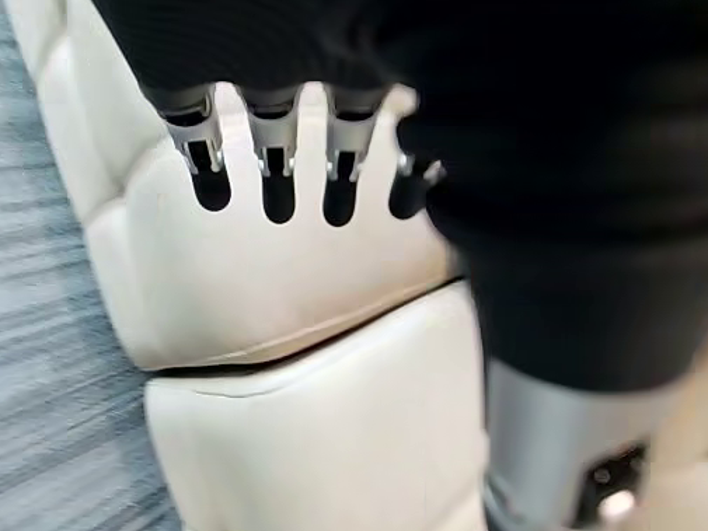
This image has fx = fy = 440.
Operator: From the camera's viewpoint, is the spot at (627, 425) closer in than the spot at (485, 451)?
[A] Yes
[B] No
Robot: [A]
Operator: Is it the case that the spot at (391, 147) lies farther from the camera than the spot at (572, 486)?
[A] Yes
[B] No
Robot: [A]
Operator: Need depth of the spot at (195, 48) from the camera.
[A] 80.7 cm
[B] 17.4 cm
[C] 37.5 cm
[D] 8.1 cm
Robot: [D]
